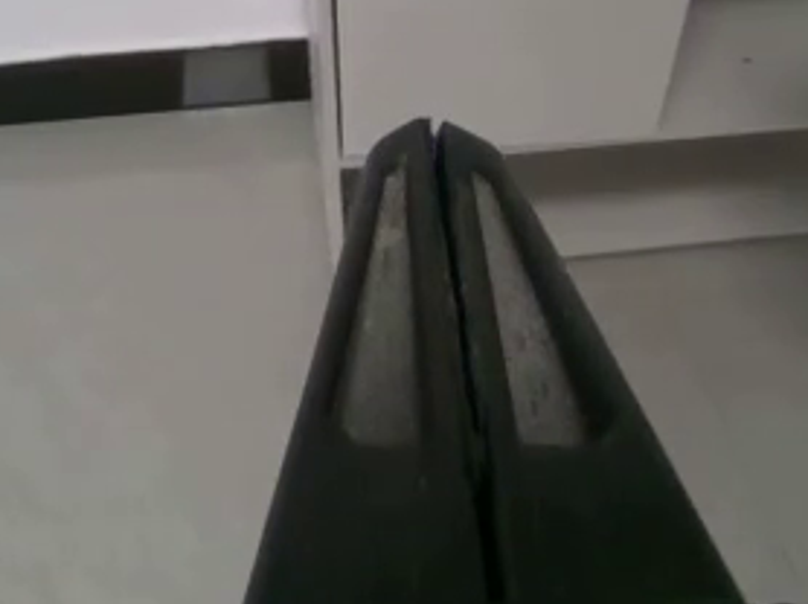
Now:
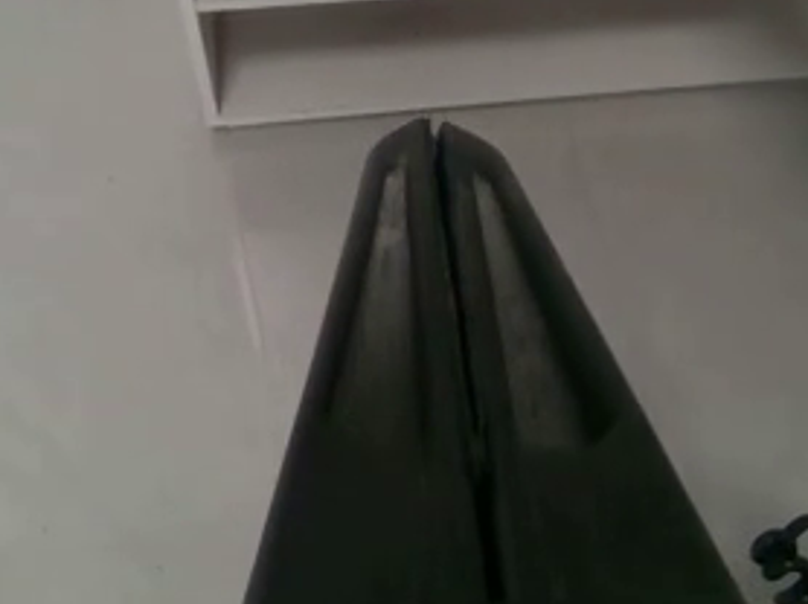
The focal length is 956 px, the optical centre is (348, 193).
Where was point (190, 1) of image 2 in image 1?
[334, 161]
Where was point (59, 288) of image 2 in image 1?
[213, 422]
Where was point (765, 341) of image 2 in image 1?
out of view
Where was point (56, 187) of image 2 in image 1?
[204, 333]
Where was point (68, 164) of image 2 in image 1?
[213, 313]
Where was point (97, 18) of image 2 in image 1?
[230, 191]
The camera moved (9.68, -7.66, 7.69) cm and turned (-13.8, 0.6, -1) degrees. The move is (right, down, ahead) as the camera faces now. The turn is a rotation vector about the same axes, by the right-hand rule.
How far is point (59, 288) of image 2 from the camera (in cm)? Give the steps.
In image 1: (213, 422)
Lens distortion: small
Without the rotation = (213, 422) rotated by (13.8, -0.6, 1) degrees = (205, 185)
Shift in x = 205 - 59 = 146 px
Pixels from centre = 205 - 348 = -143 px
Depth = (focal length * move right - pixels from centre * move ahead) / shift = (956 * 9.68 - (-143) * 7.69) / 146 = (9254.08 - (-1099.67)) / 146 = 10353.75 / 146 = 70.9 cm
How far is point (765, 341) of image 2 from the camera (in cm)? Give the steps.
In image 1: out of view, so can't triangulate
Estimated depth ~ 69.3 cm
